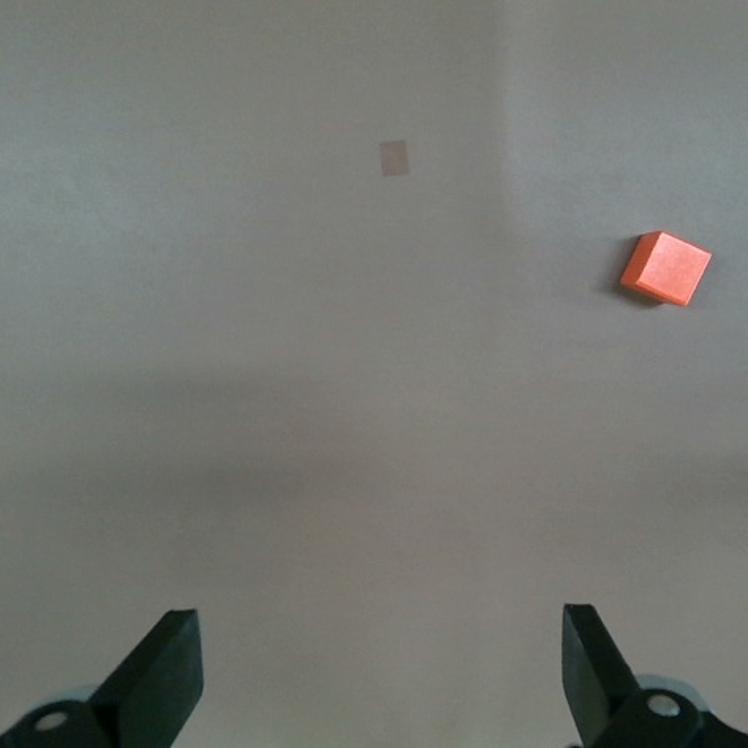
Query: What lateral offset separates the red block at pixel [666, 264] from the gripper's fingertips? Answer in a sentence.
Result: Relative to the jaws, the side-to-side position of the red block at pixel [666, 264] is 0.215 meters to the right.
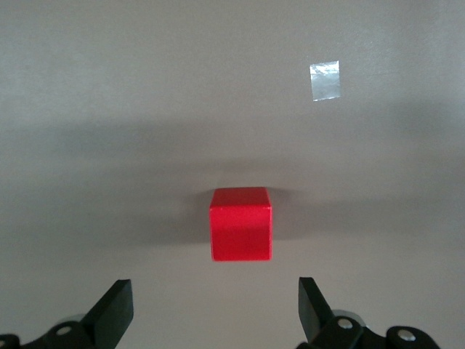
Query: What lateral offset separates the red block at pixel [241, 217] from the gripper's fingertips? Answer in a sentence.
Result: Relative to the jaws, the side-to-side position of the red block at pixel [241, 217] is 0.016 meters to the right.
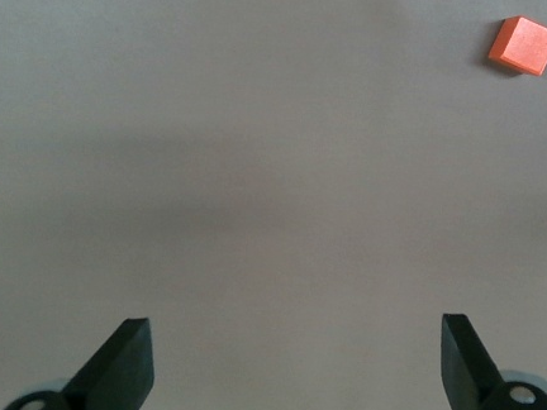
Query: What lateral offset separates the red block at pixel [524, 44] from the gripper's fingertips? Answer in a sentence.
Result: Relative to the jaws, the side-to-side position of the red block at pixel [524, 44] is 0.216 meters to the right.
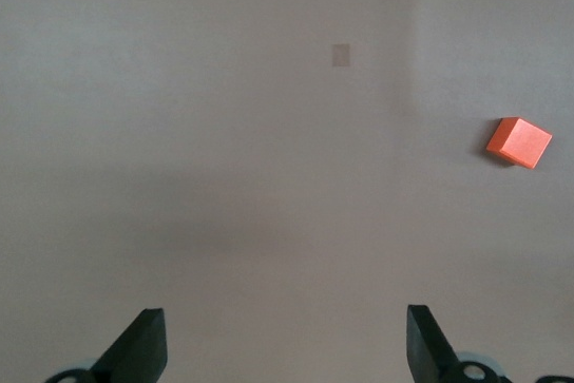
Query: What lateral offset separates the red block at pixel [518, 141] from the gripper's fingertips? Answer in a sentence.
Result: Relative to the jaws, the side-to-side position of the red block at pixel [518, 141] is 0.264 meters to the right.
